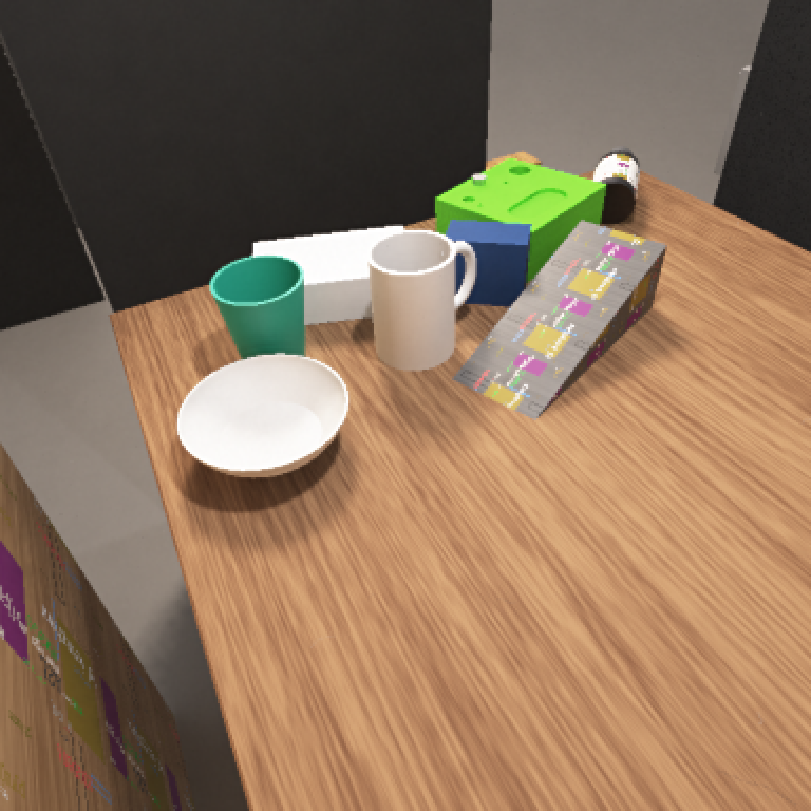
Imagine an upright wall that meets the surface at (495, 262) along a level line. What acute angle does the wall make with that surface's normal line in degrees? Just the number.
90
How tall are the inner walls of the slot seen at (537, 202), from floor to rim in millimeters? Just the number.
5
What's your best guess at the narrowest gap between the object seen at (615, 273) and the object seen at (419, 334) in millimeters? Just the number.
20
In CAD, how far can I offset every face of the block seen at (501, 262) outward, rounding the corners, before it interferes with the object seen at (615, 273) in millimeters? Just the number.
12
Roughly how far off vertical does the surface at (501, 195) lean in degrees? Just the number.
89
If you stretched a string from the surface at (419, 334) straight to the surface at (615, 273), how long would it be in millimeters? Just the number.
182
